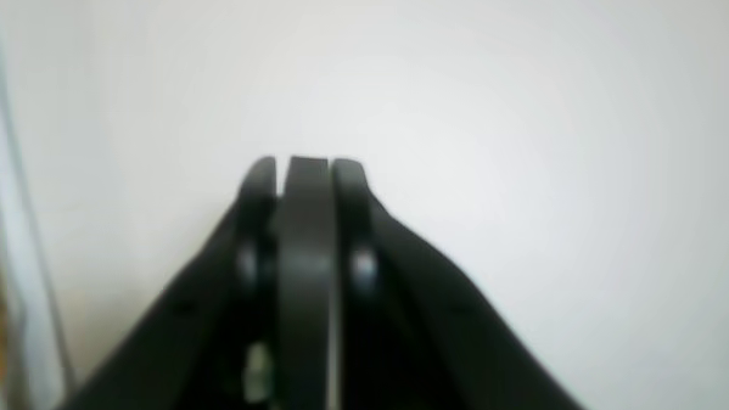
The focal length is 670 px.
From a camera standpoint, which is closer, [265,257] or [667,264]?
[265,257]

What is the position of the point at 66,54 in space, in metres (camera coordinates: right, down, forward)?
(-0.070, -0.035, 0.155)

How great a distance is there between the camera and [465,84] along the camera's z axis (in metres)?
0.16

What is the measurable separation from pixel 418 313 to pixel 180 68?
9.9 centimetres

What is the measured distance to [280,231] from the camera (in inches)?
3.76

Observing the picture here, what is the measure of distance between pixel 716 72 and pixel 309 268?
0.390 feet

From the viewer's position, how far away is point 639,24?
6.36 inches

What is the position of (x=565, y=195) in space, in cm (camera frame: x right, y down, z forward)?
(4.5, -0.2, 15.6)

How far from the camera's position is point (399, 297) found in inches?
3.50

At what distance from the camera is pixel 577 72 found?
15.9 cm

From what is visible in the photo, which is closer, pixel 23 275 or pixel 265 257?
pixel 265 257

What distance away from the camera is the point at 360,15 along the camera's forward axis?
15.9 centimetres

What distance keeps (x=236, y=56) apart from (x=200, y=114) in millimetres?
16

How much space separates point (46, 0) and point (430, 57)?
9.1cm

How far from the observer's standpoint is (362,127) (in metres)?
0.16

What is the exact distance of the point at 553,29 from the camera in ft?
0.53

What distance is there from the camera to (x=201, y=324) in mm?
79

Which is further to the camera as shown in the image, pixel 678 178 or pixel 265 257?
pixel 678 178

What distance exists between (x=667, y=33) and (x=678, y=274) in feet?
0.18

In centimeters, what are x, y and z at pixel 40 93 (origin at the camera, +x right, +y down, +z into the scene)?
(-7.6, -2.6, 15.3)
